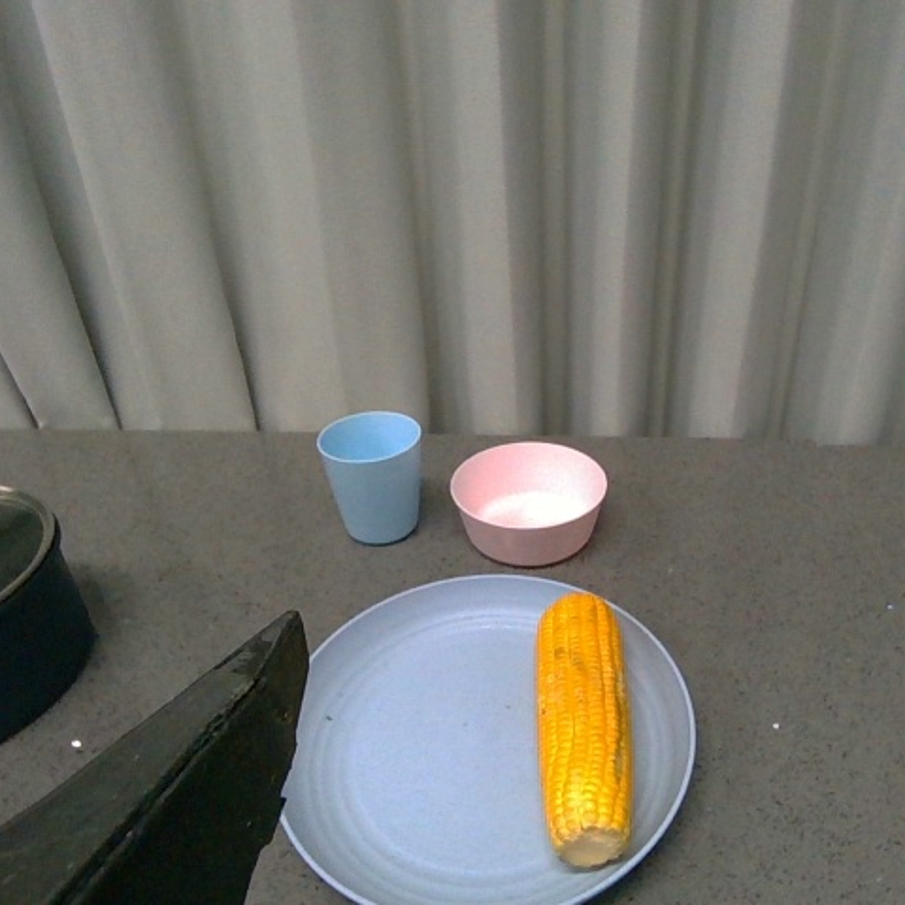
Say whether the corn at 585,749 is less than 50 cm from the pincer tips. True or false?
True.
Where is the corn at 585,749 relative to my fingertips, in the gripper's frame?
Right by 1.4 cm / down by 22.9 cm / forward by 16.5 cm.
